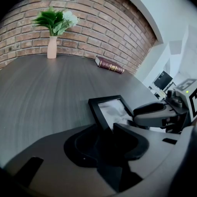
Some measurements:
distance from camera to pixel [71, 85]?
0.172 m

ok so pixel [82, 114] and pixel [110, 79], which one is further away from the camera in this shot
pixel [110, 79]

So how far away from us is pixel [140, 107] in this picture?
0.157 m

